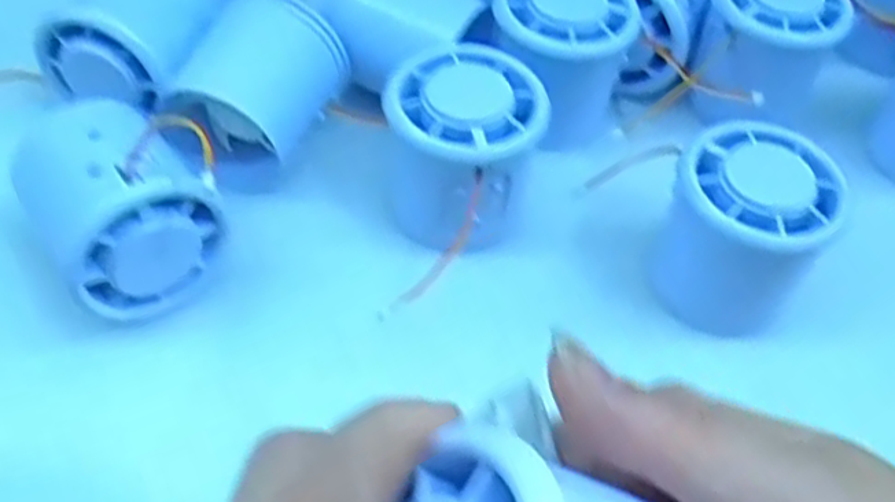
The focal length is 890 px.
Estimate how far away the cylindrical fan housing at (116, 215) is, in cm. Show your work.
Edge pixels: (34, 123), (193, 297)
Physical span ≈ 8.0 cm
Span in the image = √((193 - 34)² + (297 - 123)²) = 236 px
Depth = focal length × physical span / span in the image = 890 × 8.0 / 236 = 30.2 cm
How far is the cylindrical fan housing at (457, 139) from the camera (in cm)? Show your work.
Edge pixels: (467, 43), (469, 250)
Physical span ≈ 7.5 cm
Span in the image = √((469 - 467)² + (250 - 43)²) = 207 px
Depth = focal length × physical span / span in the image = 890 × 7.5 / 207 = 32.2 cm
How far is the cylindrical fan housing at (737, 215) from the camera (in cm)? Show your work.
Edge pixels: (802, 135), (671, 313)
Physical span ≈ 7.7 cm
Span in the image = √((802 - 671)² + (313 - 135)²) = 221 px
Depth = focal length × physical span / span in the image = 890 × 7.7 / 221 = 31.0 cm
